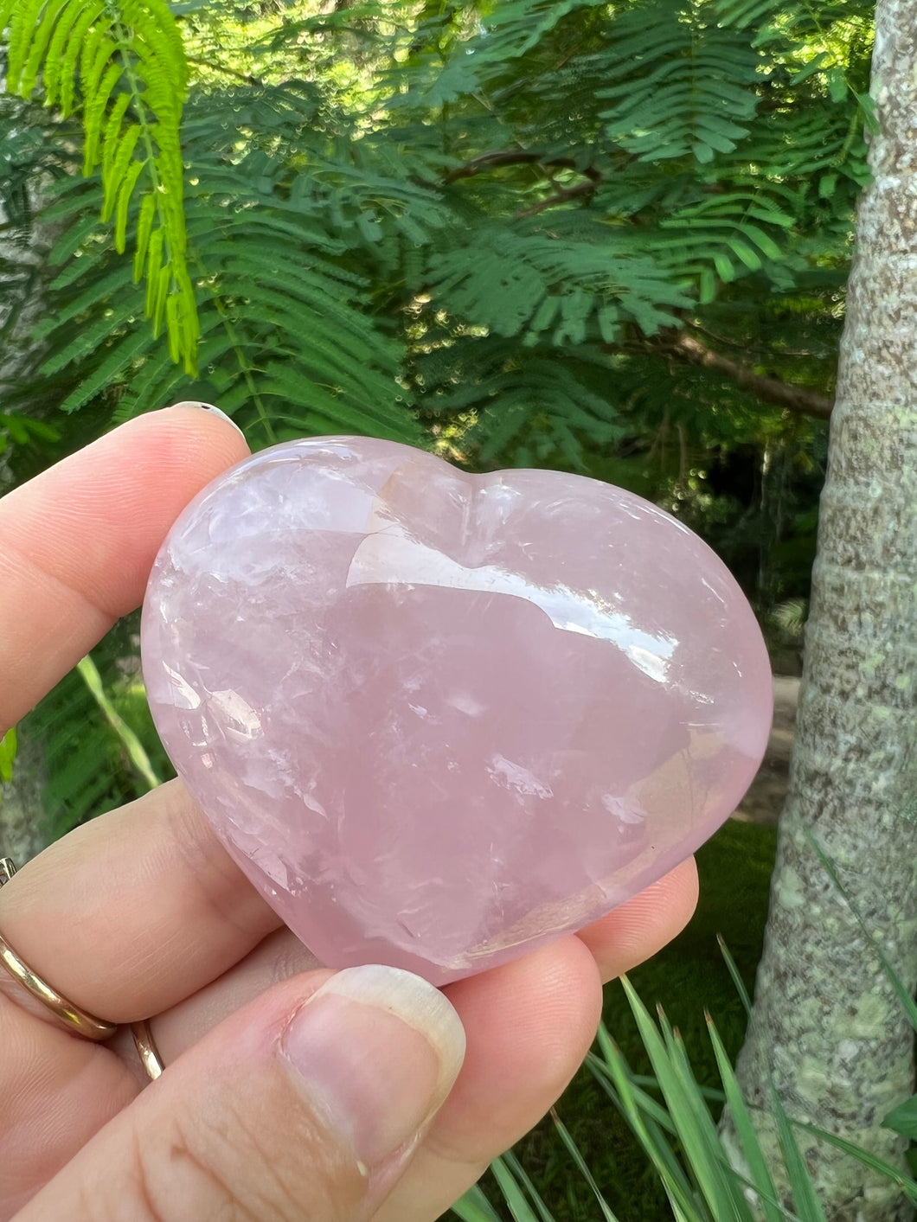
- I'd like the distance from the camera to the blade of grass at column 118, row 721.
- 978 mm.
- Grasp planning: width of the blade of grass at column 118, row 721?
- 10 mm.
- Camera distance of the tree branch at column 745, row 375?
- 1218 mm.
